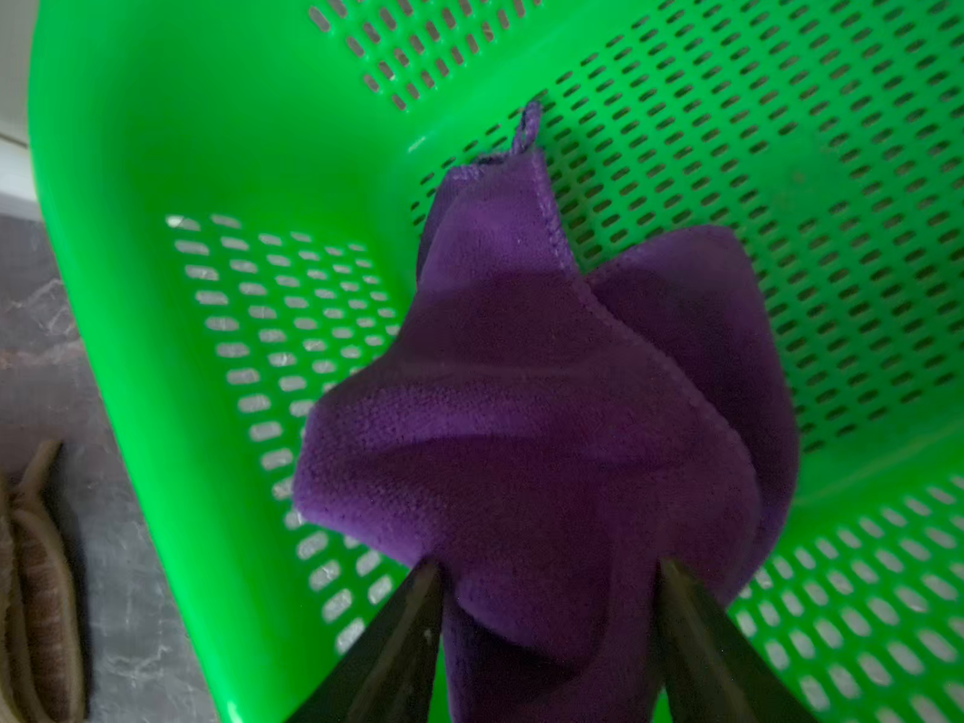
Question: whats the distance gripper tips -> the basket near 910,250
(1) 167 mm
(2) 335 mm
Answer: 1

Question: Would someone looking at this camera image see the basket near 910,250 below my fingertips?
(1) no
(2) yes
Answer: 1

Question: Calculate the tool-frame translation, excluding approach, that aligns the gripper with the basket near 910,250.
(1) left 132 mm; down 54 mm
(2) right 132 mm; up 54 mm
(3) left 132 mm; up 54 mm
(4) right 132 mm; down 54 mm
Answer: 2

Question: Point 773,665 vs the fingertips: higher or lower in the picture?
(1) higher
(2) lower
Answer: 2

